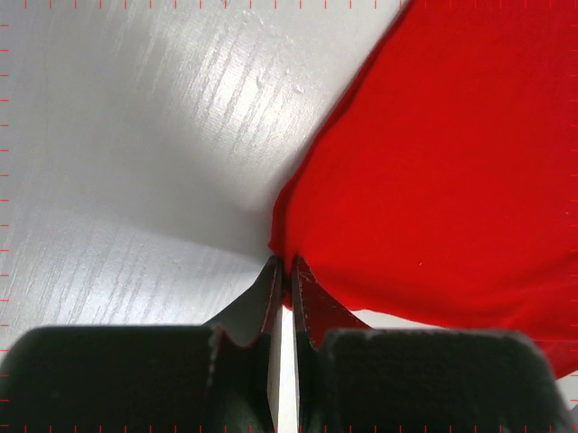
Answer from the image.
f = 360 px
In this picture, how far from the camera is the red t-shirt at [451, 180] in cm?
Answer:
17.2
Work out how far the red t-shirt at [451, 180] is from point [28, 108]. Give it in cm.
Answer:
16.8
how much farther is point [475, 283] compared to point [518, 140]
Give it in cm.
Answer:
5.3
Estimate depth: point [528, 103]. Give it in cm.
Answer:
16.5
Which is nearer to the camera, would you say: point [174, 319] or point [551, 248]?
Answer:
point [174, 319]
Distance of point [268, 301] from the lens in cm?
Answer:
9.5
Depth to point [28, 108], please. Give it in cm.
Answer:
8.9
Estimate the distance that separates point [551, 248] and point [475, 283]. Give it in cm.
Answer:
6.8
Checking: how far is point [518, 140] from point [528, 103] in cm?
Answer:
1.8
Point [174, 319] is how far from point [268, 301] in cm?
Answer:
6.7
